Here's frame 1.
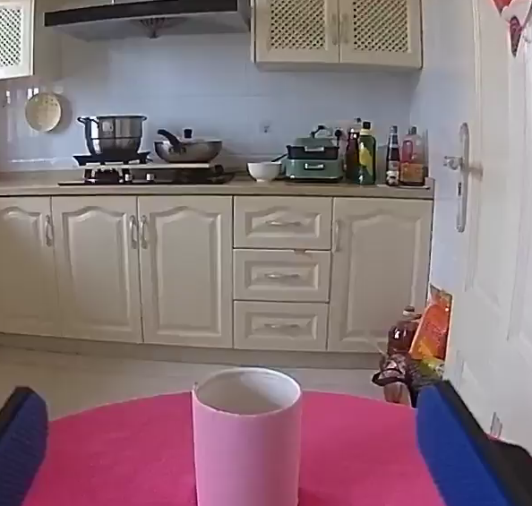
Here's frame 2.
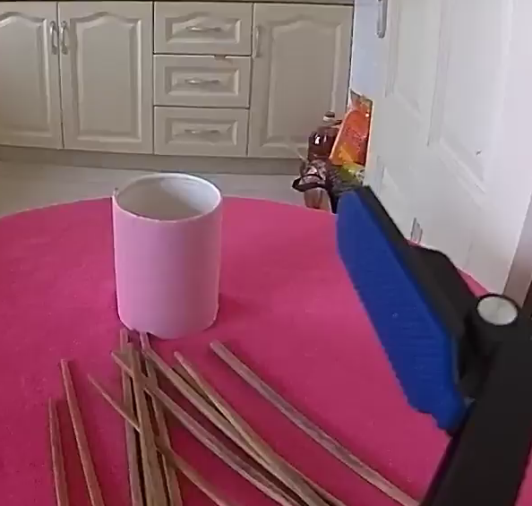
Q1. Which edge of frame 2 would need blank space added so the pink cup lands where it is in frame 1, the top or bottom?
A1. top

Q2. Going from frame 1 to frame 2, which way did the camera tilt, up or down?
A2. down

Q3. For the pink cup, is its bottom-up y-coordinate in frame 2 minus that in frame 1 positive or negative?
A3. positive

